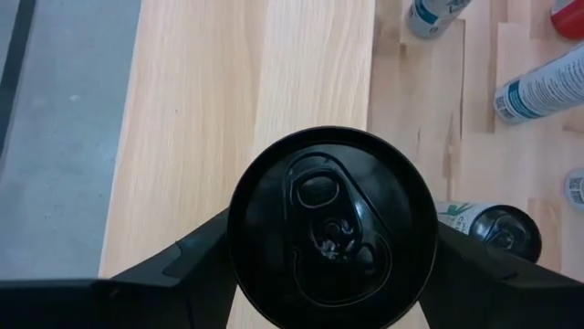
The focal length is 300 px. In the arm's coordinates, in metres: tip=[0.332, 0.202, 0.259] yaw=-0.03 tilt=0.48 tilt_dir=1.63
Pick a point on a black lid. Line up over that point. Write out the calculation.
Black lid: at (333, 224)
Where the gripper would land: (321, 218)
Offset right in the picture ≈ 0.002 m
Offset up in the picture ≈ 0.000 m
Picture right, in the arm's axes = (cos(yaw), sin(yaw)) = (cos(-0.03), sin(-0.03)) = (1.000, -0.030)
Picture up, in the arm's axes = (-sin(yaw), cos(yaw)) = (0.030, 1.000)
Move = offset right · picture right + offset up · picture up = 0.002 · (1.000, -0.030) + 0.000 · (0.030, 1.000) = (0.002, 0.000) m
New position = tip + move = (0.332, 0.202) + (0.002, 0.000) = (0.334, 0.202) m
Distance to move = √(0.002² + 0.000²) = 0.002 m
Lined up already (within 0.02 m)? 0.002 < 0.02, so yes
